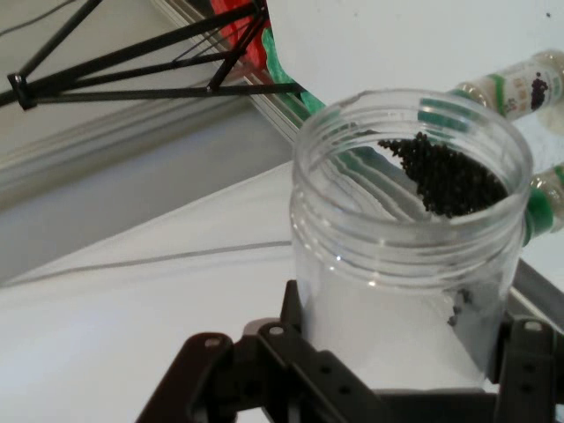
> What's the 3D distance the spot at (314,33) to the spot at (33,371)? No need to be exact. Say it as you would aloud.
six hundred twelve millimetres
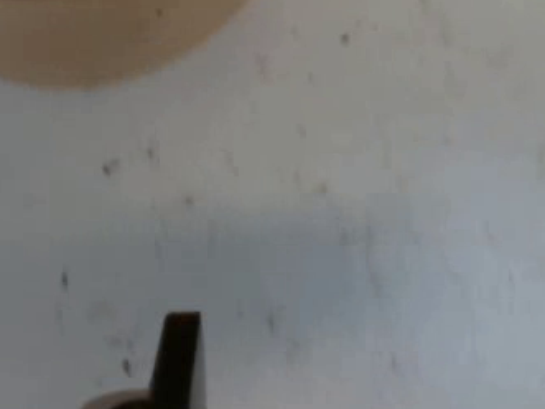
> What's the 3D distance the spot at (121,33) to the spot at (209,347)? No need to be exact. Say it as you would aloud.
one hundred twenty millimetres
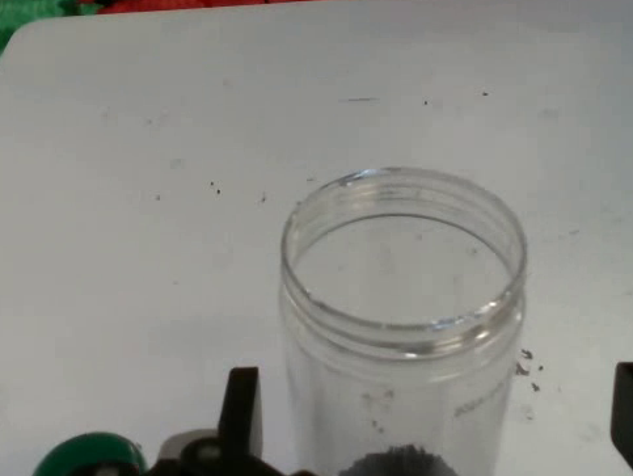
> What's the 3D distance the spot at (434,112) to the spot at (8,428)? No need to be exact. Say it as you would aloud.
three hundred fifty-five millimetres
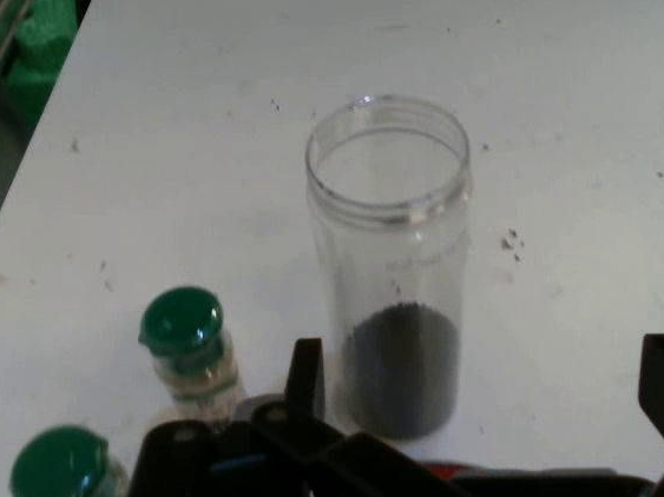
> What's the 3D distance the spot at (283,169) to the spot at (144,184)? No need to be exact. Say it as you would aloud.
one hundred five millimetres
